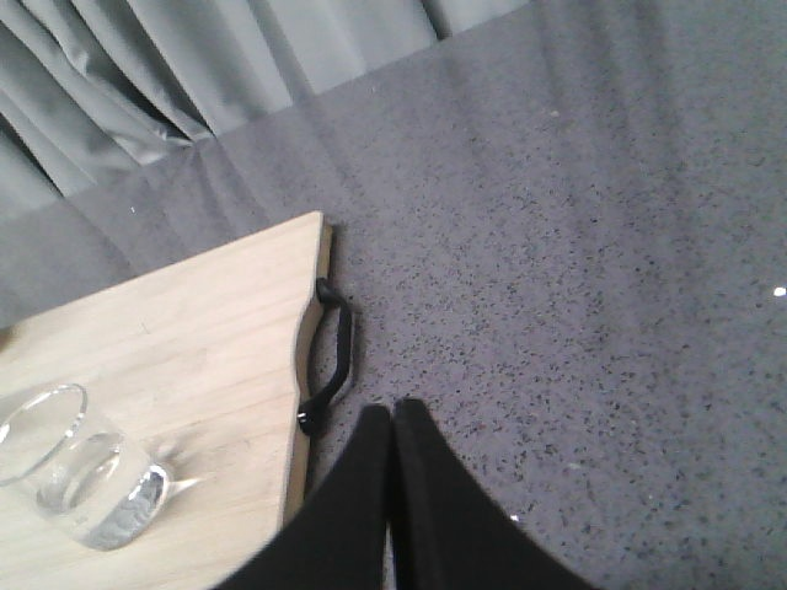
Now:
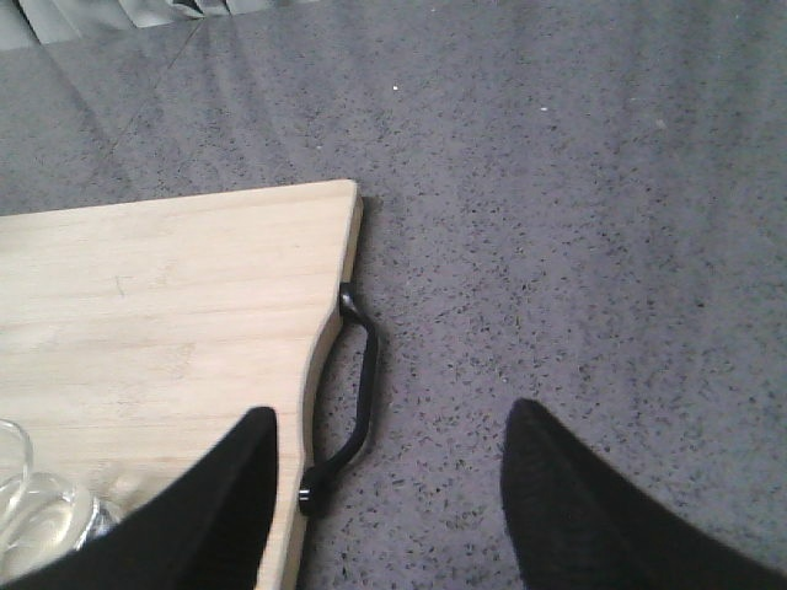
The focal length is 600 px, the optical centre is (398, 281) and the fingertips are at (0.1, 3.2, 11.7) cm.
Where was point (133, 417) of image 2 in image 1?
[166, 405]
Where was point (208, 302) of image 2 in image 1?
[215, 319]
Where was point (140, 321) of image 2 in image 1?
[164, 345]
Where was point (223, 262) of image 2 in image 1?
[223, 290]
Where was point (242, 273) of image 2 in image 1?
[239, 293]
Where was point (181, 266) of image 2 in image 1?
[191, 302]
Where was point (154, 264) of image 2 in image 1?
[171, 307]
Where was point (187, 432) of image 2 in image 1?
[209, 401]
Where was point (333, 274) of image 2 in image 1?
[310, 273]
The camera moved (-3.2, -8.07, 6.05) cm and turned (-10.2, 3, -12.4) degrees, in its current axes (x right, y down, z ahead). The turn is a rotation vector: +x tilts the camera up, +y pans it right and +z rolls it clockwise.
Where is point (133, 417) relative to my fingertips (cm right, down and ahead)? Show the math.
Same point in image 1: (166, 405)
Lens distortion: small
Without the rotation = (166, 405) rotated by (10.2, -3, 12.4) degrees = (123, 243)
Parallax in y = 243 - 417 = -174 px
Pixels from centre = 243 - 281 = -38 px
Depth = (focal length * move down - pixels from centre * move ahead) / parallax = (600 * (-8.07) - (-38) * 6.05) / (-174) = (-4842 - (-229.9)) / (-174) = -4612.1 / (-174) = 26.5 cm
Right of the camera = (x - centre x) * depth / focal length = (133 - 398) * 26.5 / 600 = -11.7 cm
Down from the camera = (y - centre y) * depth / focal length = (417 - 281) * 26.5 / 600 = 6.0 cm
Offset = (right, down, depth) - fingertips = (-11.7, 6.0, 26.5) - (0.1, 3.2, 11.7) = (-11.8, 2.8, 14.8) cm
Between the fingers? no
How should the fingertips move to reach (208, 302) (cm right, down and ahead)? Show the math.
Same point in image 1: (215, 319)
Lens distortion: small
Without the rotation = (215, 319) rotated by (10.2, -3, 12.4) degrees = (186, 167)
Parallax in y = 167 - 302 = -135 px
Pixels from centre = 167 - 281 = -114 px
Depth = (focal length * move down - pixels from centre * move ahead) / parallax = (600 * (-8.07) - (-114) * 6.05) / (-135) = (-4842 - (-689.7)) / (-135) = -4152.3 / (-135) = 30.8 cm
Right of the camera = (x - centre x) * depth / focal length = (208 - 398) * 30.8 / 600 = -9.8 cm
Down from the camera = (y - centre y) * depth / focal length = (302 - 281) * 30.8 / 600 = 1.1 cm
Offset = (right, down, depth) - fingertips = (-9.8, 1.1, 30.8) - (0.1, 3.2, 11.7) = (-9.9, -2.1, 19.1) cm
Between the fingers? no
